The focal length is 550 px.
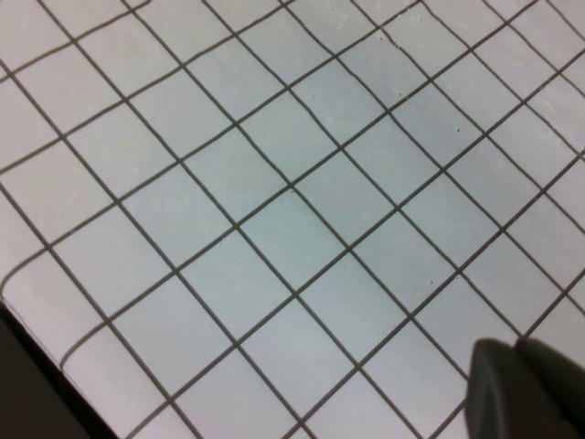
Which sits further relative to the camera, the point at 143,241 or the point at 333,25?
the point at 333,25

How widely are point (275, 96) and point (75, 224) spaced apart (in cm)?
13.2

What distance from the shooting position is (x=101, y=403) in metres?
0.252

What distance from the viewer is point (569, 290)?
312 mm

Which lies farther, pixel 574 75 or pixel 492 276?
pixel 574 75

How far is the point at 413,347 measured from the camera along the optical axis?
285mm

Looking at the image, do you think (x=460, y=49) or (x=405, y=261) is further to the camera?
(x=460, y=49)

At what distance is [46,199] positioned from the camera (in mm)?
279

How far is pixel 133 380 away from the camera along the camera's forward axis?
0.257 m

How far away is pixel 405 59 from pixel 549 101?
97 mm

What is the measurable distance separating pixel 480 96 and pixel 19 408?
530mm

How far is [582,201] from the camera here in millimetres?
334

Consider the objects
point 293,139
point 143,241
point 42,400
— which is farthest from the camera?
point 42,400

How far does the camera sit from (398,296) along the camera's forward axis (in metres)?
0.293

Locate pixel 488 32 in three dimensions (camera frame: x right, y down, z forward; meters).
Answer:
(0.131, -0.131, 0.369)

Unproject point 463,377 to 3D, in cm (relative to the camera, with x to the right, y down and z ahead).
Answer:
(8.8, 7.4, 28.4)

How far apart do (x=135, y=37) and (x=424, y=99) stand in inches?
6.87

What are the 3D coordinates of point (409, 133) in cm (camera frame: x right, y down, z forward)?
(7.1, -5.8, 33.0)

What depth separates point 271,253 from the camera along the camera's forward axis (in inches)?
11.41

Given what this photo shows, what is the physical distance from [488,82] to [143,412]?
280 mm

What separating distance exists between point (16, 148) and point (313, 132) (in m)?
0.158

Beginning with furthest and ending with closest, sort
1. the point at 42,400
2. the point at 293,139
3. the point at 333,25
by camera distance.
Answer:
the point at 42,400 → the point at 333,25 → the point at 293,139

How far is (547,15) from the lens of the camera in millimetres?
383
